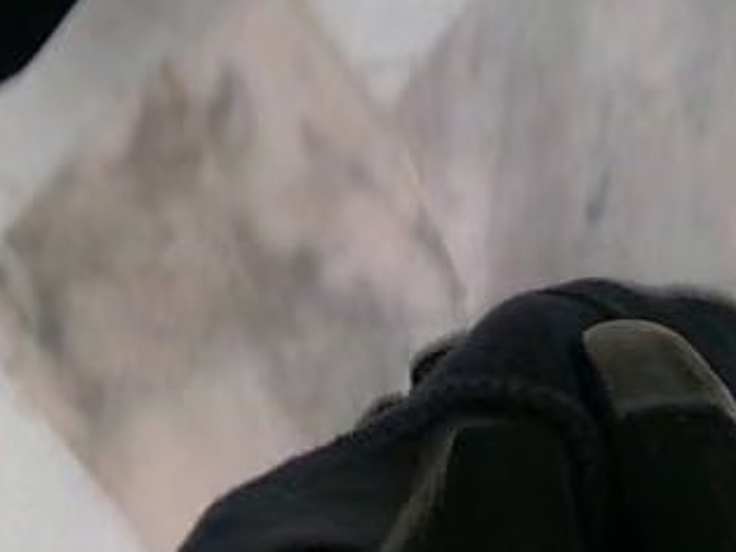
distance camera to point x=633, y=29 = 74.9 cm.
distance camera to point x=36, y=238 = 74.2 cm.
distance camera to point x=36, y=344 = 71.8 cm.
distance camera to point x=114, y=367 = 70.8 cm.
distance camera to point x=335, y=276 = 71.4 cm.
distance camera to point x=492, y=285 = 70.1 cm.
